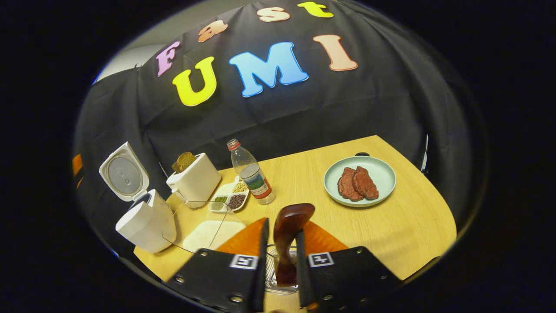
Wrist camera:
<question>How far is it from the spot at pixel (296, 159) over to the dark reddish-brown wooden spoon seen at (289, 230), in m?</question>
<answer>0.474</answer>
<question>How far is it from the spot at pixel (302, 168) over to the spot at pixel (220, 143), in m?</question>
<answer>0.488</answer>
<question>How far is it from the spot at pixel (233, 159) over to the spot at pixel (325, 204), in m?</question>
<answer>0.259</answer>
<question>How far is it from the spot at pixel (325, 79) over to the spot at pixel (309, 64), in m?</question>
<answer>0.118</answer>
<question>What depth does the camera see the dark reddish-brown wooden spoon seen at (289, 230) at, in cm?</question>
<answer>9.4</answer>
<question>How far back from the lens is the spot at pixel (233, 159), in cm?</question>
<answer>32.8</answer>
